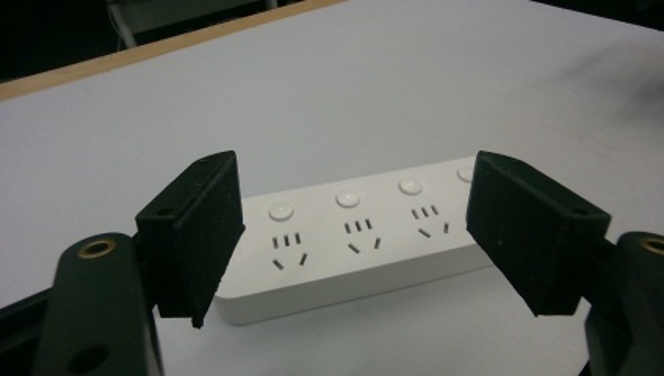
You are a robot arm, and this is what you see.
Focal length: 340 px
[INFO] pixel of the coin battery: not in view
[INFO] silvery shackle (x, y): silvery shackle not visible
